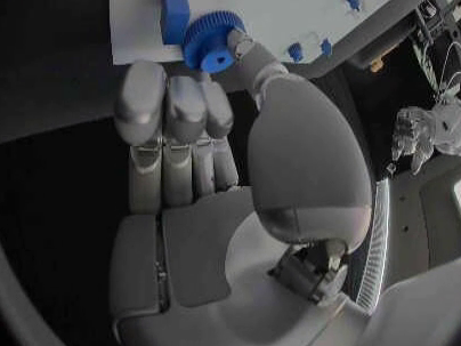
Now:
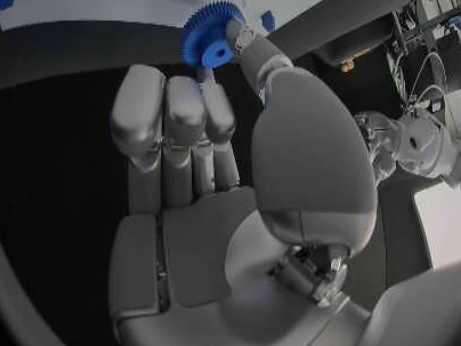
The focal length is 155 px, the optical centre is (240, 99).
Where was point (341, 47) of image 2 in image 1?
[370, 50]
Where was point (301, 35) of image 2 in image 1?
[342, 50]
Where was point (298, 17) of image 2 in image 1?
[342, 38]
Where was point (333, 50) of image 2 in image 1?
[363, 55]
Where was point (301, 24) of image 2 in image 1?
[343, 42]
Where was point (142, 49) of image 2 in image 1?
[230, 81]
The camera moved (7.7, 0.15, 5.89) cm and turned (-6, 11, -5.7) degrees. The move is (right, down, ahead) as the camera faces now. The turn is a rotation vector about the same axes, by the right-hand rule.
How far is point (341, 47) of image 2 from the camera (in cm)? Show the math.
In image 1: (370, 50)
Lens distortion: too large to triangulate
Estimated depth ≈ 110.6 cm
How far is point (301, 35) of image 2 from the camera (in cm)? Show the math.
In image 1: (342, 50)
Lens distortion: too large to triangulate
Estimated depth ≈ 39.0 cm
